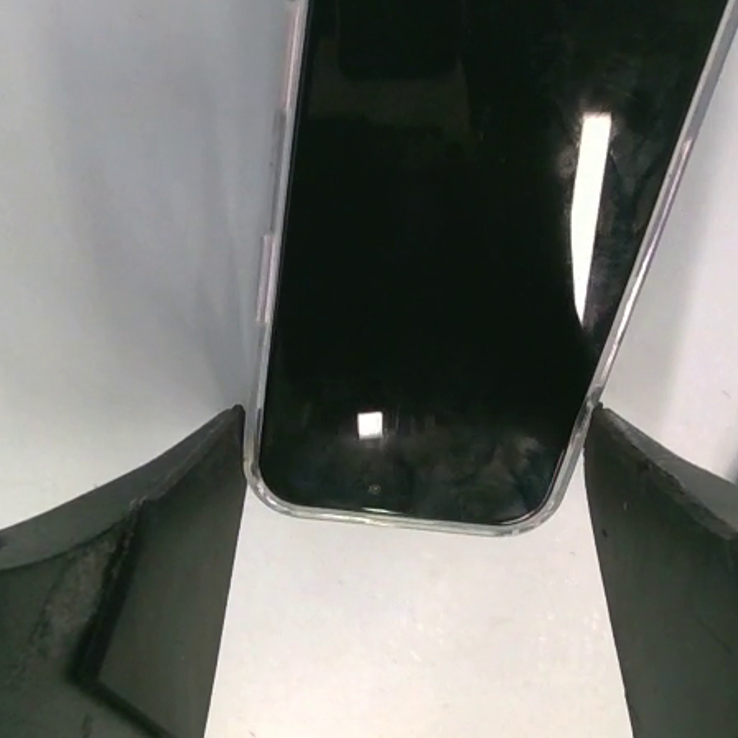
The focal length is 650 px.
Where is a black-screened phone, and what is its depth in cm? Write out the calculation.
Position in the image: (453, 228)
Edges: (287, 200), (640, 245)
Apparent size = √((640 - 287)² + (245 - 200)²) = 356 px
Actual size ≈ 6.9 cm
Distance from the camera = focal length × actual size / apparent size = 650 × 6.9 / 356 = 12.6 cm
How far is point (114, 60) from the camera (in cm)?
12.3
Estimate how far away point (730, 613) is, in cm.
7.5
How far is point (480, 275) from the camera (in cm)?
12.6
